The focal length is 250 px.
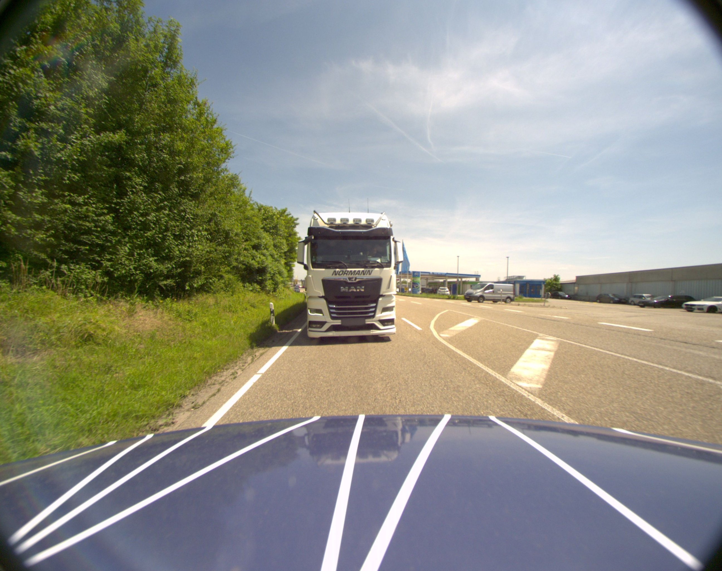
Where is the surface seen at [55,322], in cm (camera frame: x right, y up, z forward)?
(-621, -70, 514)

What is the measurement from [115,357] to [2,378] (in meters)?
1.51

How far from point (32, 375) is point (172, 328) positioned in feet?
12.9

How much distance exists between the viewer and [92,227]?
6446mm

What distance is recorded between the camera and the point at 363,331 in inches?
307

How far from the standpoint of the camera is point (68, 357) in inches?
184

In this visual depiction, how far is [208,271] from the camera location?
35.7 ft

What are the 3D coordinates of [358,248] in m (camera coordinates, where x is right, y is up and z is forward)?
(-0.12, 1.22, 7.80)

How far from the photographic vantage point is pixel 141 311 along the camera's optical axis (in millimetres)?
7729

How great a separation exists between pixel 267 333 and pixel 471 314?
9.52 meters

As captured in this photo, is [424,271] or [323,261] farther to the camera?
[424,271]

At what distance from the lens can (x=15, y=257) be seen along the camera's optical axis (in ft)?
17.6

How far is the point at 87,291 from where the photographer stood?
6.66m

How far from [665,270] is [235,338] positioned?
47.3 metres

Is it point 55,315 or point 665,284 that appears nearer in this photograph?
point 55,315

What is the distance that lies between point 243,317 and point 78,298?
244 inches

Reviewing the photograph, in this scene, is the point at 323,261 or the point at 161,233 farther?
the point at 161,233

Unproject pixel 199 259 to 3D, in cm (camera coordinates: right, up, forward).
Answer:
(-647, 116, 1008)

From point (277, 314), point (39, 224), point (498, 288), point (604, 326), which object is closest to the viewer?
point (39, 224)

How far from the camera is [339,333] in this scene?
6772 millimetres

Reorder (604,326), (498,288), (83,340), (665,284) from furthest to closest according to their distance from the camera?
(665,284) → (498,288) → (604,326) → (83,340)

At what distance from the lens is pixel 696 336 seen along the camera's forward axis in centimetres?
694

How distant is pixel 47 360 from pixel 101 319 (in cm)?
185
